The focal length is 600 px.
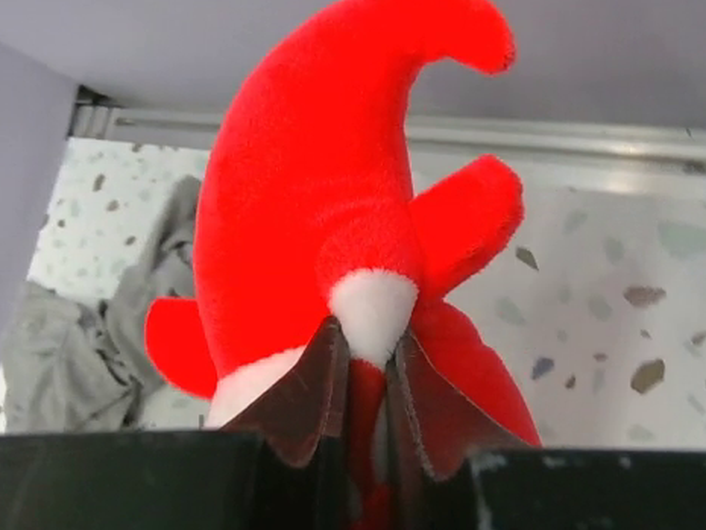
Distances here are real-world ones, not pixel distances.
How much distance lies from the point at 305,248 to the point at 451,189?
0.039 m

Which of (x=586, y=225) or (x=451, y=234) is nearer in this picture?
(x=451, y=234)

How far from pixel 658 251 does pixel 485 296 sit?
0.101m

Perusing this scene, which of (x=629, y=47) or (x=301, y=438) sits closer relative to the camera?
(x=301, y=438)

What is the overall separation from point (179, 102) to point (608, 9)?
0.458 metres

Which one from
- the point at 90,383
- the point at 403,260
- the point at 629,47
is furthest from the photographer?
the point at 90,383

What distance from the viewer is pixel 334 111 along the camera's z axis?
0.151 metres

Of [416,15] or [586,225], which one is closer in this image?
[416,15]

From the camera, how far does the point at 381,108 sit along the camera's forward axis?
6.02 inches

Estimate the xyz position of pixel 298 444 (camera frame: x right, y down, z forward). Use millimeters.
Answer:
(-7, 22, 74)

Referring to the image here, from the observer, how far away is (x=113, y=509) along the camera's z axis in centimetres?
3.2

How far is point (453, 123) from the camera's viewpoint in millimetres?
422

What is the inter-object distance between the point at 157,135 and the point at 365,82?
493mm

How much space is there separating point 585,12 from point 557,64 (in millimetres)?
55

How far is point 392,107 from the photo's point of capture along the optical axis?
15.5 cm

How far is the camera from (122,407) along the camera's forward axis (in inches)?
19.34

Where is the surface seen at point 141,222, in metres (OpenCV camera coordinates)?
(-0.196, -0.040, 0.561)

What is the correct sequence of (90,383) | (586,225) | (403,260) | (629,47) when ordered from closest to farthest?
(403,260), (629,47), (586,225), (90,383)

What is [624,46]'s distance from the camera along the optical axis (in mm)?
294

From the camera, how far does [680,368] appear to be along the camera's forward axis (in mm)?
302

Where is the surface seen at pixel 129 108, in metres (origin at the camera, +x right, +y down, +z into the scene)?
(-0.261, -0.183, 0.704)

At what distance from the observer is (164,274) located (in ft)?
1.444

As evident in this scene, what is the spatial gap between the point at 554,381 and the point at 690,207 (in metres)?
0.121
